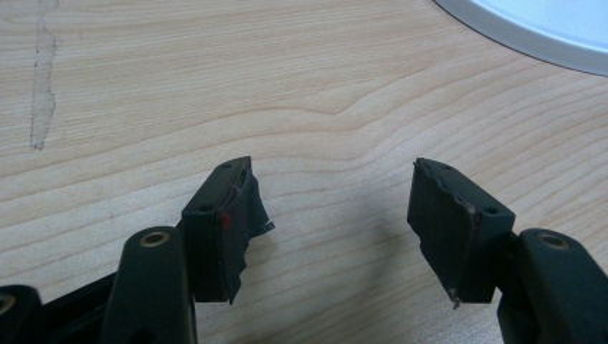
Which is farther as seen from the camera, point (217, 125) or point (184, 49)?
point (184, 49)

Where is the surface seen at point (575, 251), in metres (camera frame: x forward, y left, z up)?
(0.061, -0.054, -0.016)

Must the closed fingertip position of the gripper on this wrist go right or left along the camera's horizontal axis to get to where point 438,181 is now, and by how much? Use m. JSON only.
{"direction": "right", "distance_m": 0.025}

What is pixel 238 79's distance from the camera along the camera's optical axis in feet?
0.474

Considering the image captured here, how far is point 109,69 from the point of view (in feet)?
0.469

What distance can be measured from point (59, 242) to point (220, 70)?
9.4cm

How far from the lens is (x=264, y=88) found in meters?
0.143

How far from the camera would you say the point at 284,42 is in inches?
6.33

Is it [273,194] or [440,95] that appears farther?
[440,95]

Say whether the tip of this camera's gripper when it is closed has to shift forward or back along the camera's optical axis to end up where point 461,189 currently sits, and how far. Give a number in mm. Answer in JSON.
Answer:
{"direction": "back", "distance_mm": 36}

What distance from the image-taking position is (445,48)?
16.6 centimetres

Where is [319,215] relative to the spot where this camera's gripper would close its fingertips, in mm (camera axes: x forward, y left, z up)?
(-2, 5, -9)

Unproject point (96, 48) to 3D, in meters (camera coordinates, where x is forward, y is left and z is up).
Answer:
(0.150, 0.100, 0.060)

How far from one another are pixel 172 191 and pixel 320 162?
0.184 feet

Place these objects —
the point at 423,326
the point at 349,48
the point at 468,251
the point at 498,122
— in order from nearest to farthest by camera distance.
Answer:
the point at 468,251
the point at 423,326
the point at 498,122
the point at 349,48

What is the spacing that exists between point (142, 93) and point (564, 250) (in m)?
0.152

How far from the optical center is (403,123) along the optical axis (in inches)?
5.35

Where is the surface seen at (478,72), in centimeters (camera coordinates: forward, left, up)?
(15.7, -9.0, 5.1)

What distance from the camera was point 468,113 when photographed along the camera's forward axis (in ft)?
0.464

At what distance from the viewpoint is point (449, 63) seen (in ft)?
0.522

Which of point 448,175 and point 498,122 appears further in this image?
point 498,122

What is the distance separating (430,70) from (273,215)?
4.33 inches

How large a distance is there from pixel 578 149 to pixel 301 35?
5.49 inches

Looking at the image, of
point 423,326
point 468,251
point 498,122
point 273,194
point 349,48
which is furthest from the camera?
point 349,48

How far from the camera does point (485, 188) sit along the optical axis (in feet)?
0.402

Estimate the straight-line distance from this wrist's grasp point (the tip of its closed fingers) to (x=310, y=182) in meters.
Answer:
0.010

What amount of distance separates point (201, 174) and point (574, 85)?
18.6cm
